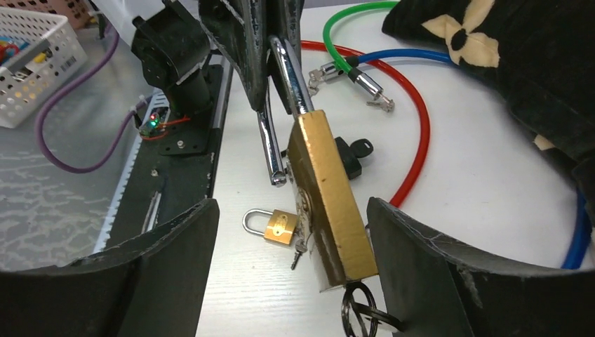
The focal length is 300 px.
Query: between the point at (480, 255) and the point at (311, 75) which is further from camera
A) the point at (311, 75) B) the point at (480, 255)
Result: A) the point at (311, 75)
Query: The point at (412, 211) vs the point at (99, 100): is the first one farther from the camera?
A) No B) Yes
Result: A) No
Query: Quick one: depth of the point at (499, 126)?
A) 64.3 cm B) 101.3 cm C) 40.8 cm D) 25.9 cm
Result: C) 40.8 cm
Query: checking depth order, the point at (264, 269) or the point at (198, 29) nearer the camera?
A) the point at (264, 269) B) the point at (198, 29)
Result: A) the point at (264, 269)
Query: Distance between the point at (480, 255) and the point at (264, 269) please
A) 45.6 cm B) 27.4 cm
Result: B) 27.4 cm
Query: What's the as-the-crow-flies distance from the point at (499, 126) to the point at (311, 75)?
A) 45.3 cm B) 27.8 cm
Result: B) 27.8 cm
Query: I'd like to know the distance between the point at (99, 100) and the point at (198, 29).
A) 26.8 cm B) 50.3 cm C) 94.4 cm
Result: A) 26.8 cm
